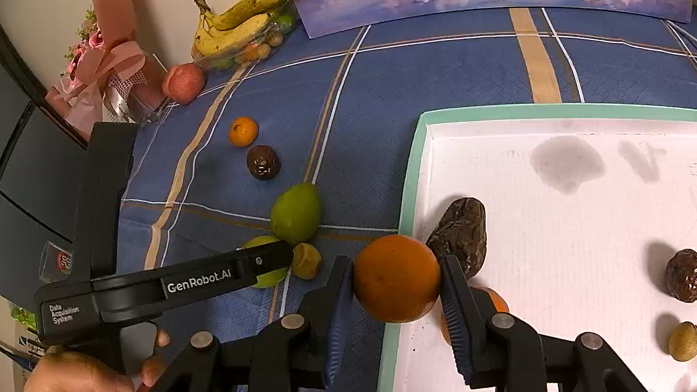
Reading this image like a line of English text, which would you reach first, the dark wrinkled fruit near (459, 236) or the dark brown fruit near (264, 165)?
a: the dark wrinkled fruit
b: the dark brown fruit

b

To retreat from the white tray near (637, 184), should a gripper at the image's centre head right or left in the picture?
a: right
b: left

b

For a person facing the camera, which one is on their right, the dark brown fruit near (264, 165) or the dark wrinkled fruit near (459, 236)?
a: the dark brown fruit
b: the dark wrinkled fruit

a

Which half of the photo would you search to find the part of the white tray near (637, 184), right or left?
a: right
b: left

a

